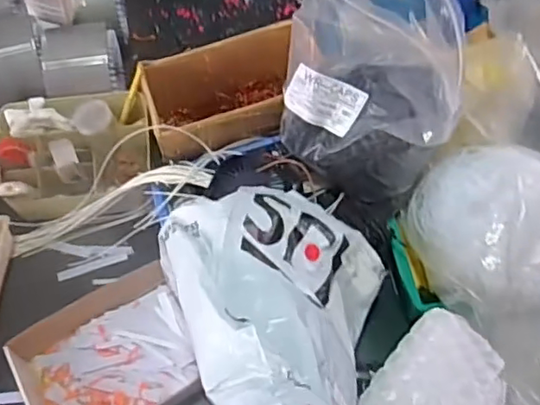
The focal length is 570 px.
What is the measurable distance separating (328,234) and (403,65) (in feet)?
0.713

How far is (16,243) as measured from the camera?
863 mm

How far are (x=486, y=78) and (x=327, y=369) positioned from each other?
1.542 ft

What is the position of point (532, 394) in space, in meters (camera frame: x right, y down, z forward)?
(0.305, 0.227, 0.702)

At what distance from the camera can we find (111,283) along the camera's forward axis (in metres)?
0.800

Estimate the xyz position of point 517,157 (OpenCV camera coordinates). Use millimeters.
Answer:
(296, -54, 731)

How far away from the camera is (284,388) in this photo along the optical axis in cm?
42.6

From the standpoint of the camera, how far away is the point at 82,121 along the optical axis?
791 mm

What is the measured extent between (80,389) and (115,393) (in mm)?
47

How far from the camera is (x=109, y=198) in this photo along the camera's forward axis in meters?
0.831

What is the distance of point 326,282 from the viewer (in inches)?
26.95

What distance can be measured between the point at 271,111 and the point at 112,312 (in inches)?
14.94

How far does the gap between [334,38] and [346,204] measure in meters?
0.228

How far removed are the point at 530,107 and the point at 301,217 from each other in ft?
1.315

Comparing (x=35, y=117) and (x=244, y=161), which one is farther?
(x=35, y=117)

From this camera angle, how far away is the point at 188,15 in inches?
44.02

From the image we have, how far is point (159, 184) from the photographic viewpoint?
82.0 cm

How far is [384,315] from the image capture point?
32.50 inches

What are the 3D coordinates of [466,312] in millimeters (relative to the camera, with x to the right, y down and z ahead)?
(243, 140, 747)
